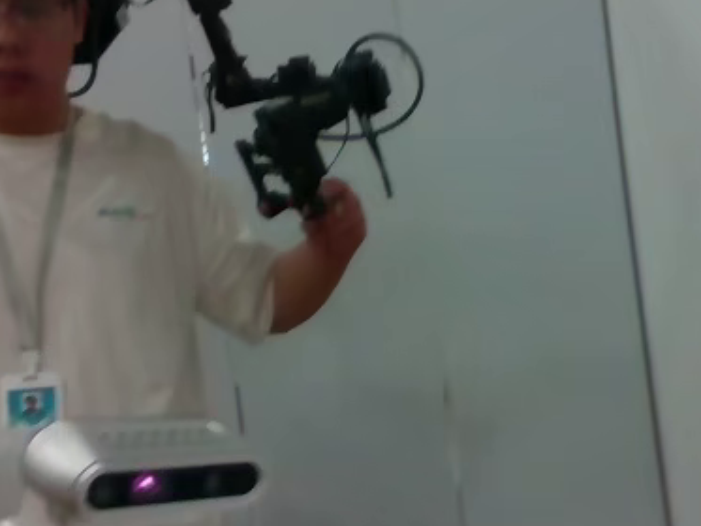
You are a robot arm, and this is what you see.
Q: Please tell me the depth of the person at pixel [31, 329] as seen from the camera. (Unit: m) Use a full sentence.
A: Measured from the camera, the person at pixel [31, 329] is 1.19 m away.
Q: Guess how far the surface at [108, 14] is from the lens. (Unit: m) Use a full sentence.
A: Measured from the camera, the surface at [108, 14] is 1.22 m away.
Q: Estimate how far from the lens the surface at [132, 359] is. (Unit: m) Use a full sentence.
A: Along the camera's viewing axis, the surface at [132, 359] is 1.21 m out.
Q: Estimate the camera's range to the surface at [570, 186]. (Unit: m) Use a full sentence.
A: From the lens, the surface at [570, 186] is about 1.69 m away.
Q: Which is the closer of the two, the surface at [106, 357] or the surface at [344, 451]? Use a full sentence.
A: Of the surface at [106, 357] and the surface at [344, 451], the camera is closer to the surface at [106, 357].
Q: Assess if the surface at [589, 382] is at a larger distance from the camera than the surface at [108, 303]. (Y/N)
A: Y
